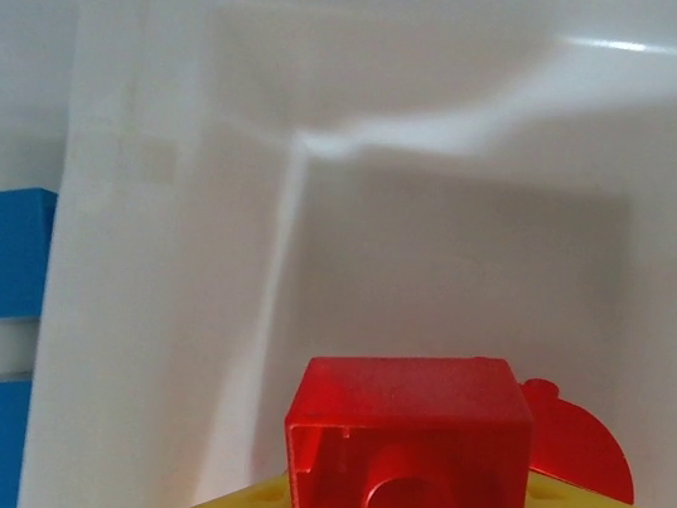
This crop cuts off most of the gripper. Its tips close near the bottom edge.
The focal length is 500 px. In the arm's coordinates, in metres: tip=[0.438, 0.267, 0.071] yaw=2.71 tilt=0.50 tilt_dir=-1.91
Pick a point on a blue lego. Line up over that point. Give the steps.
Blue lego: pixel (25, 213)
Where the gripper would land: (403, 495)
Gap right in the image ≈ -0.094 m
Gap up in the image ≈ 0.060 m
Image right, in the arm's axes = (cos(yaw), sin(yaw)) = (cos(2.71), sin(2.71)) = (-0.908, 0.418)
Image up, in the arm's axes = (-sin(yaw), cos(yaw)) = (-0.418, -0.908)
Move = gap right × image right + gap up × image up = -0.094 × (-0.908, 0.418) + 0.060 × (-0.418, -0.908) = (0.060, -0.094) m
Target = tip + move = (0.438, 0.267) + (0.060, -0.094) = (0.498, 0.173) m
Length of the move = √(0.060² + (-0.094)²) = 0.112 m
Already lined up (within 0.02 m)? 0.112 ≥ 0.02, so no
